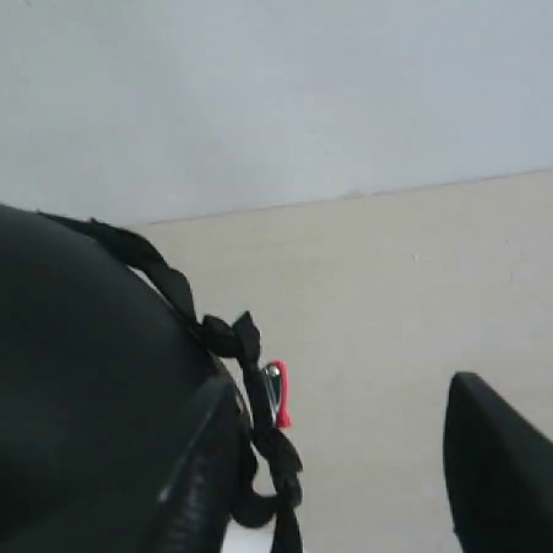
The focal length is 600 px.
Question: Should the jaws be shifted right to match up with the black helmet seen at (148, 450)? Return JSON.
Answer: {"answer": false}

